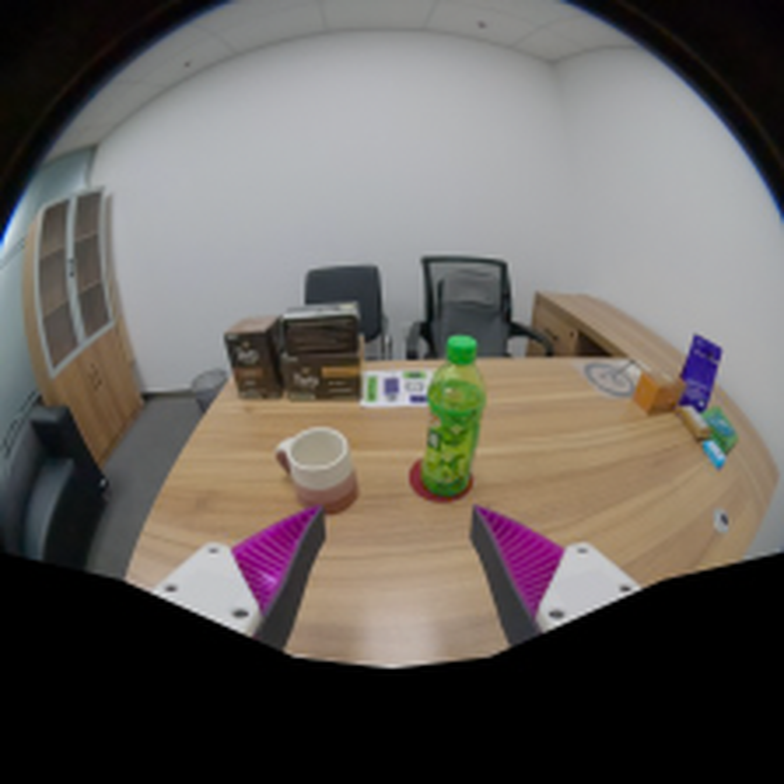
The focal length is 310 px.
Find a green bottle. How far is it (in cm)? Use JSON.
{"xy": [453, 414], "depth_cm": 30.9}
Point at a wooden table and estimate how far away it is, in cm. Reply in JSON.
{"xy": [404, 561], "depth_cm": 30.2}
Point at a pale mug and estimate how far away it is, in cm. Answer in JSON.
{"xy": [316, 456], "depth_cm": 39.3}
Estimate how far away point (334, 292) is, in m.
1.44
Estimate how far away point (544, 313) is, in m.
1.31
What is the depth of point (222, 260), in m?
1.52
